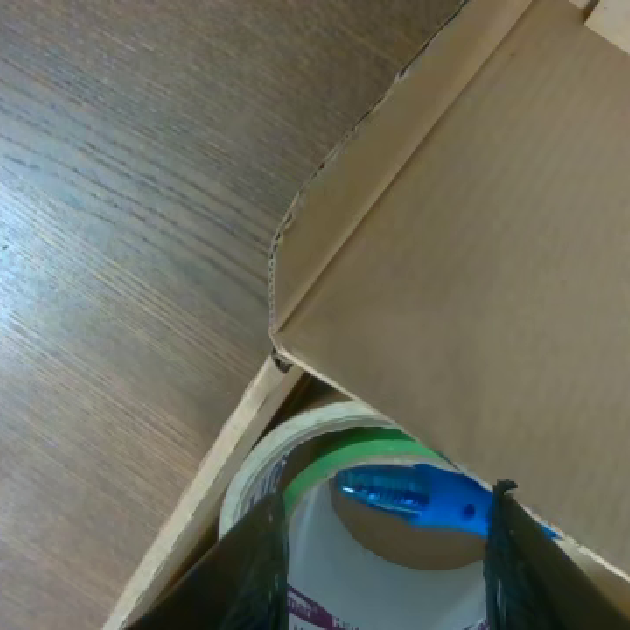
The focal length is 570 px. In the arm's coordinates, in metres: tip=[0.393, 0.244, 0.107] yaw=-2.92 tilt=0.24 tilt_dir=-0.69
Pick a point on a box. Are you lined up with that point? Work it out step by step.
Box: at (578, 282)
Going straight down, the gripper lands at: (393, 498)
Error right in the picture ≈ 0.035 m
Error up in the picture ≈ 0.033 m
Picture right, in the arm's axes = (cos(yaw), sin(yaw)) = (cos(-2.92), sin(-2.92)) = (-0.976, -0.220)
Picture up, in the arm's axes = (-sin(yaw), cos(yaw)) = (0.220, -0.976)
Move = error right × picture right + error up × picture up = 0.035 × (-0.976, -0.220) + 0.033 × (0.220, -0.976) = (-0.027, -0.040) m
New position = tip + move = (0.393, 0.244) + (-0.027, -0.040) = (0.366, 0.204) m
Length of the move = √((-0.027)² + (-0.040)²) = 0.048 m
Lined up (within 0.02 m)? 0.048 ≥ 0.02, so no
